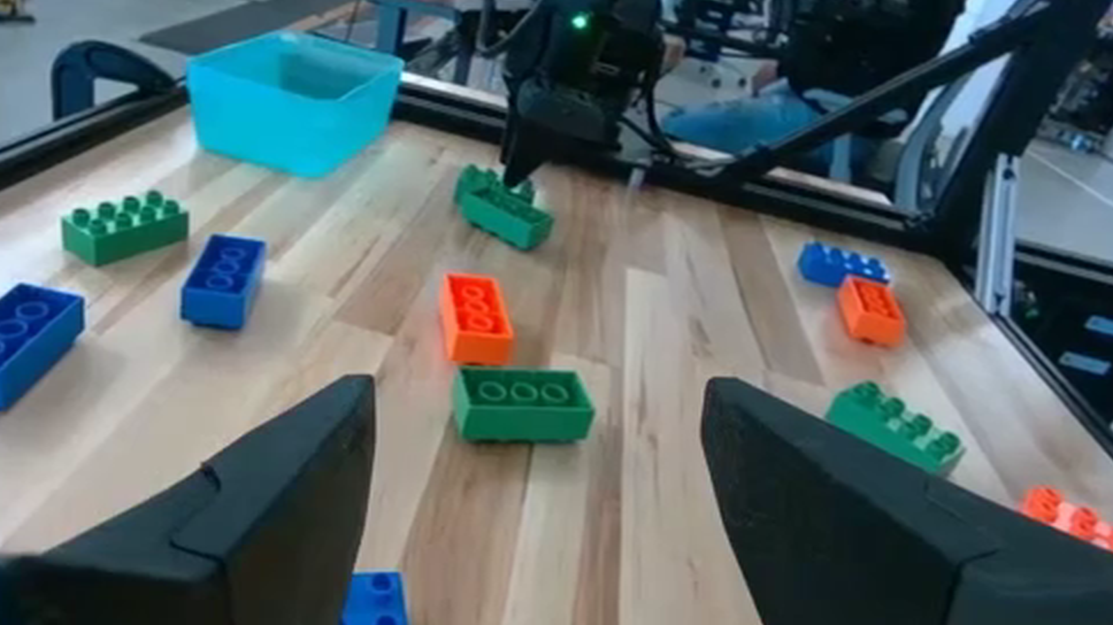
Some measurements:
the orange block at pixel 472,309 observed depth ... 42.2 cm.
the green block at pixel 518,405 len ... 6.7 cm.
